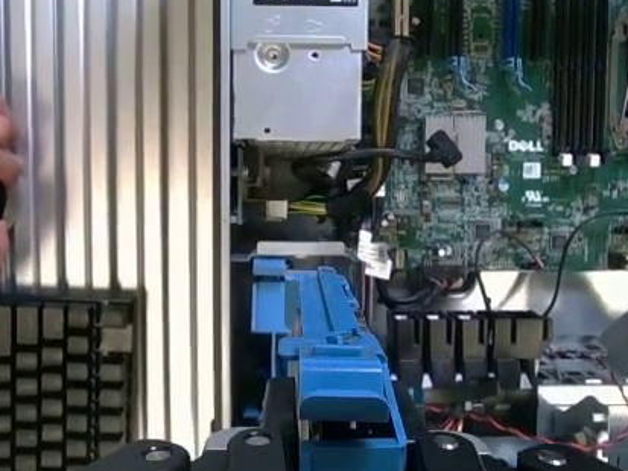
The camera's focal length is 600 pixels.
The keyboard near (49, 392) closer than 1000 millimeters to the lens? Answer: Yes
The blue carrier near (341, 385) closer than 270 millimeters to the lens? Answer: Yes
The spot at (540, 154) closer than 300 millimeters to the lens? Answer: No
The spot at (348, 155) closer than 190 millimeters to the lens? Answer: No
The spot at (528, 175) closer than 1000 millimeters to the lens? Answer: Yes
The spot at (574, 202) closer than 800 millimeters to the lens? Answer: Yes
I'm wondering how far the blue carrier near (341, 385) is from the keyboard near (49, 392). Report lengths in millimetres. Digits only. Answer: 378
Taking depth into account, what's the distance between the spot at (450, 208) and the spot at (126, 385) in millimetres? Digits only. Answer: 274
